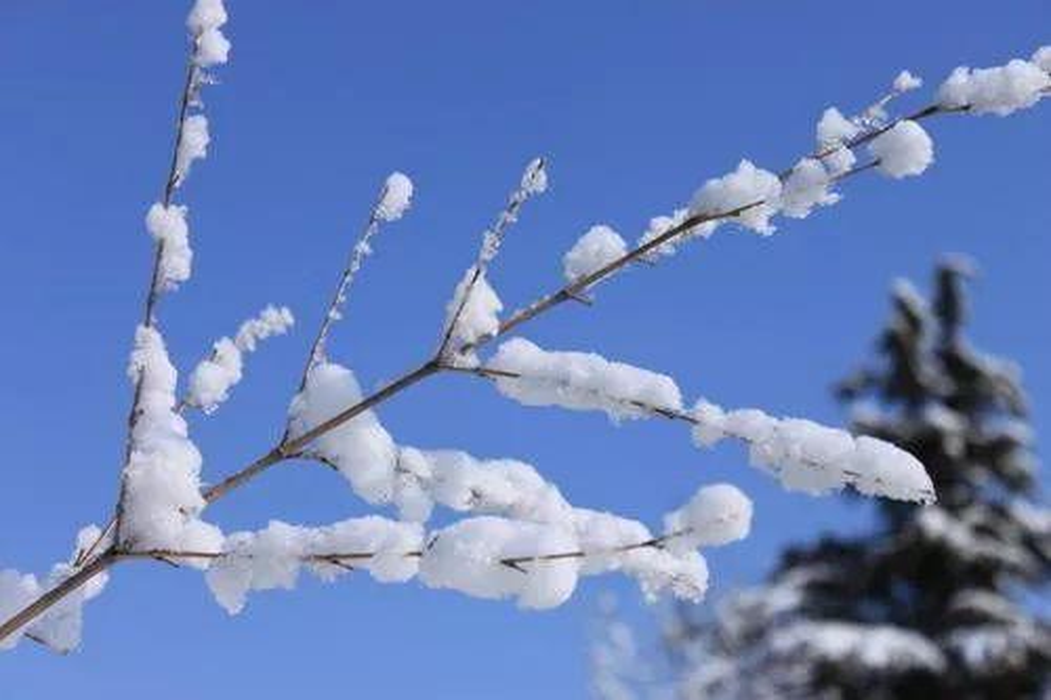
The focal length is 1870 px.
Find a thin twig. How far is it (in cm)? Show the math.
Location: (528, 314)
Edges: (207, 490), (957, 112)
Apparent span = sqrt((957 - 207)^2 + (490 - 112)^2) = 840 px
Real span ≈ 27.0 cm
Depth = focal length * real span / apparent span = 1870 * 27.0 / 840 = 60.1 cm
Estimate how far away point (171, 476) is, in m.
0.60
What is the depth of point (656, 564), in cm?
61.4
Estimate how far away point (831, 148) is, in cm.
64.0
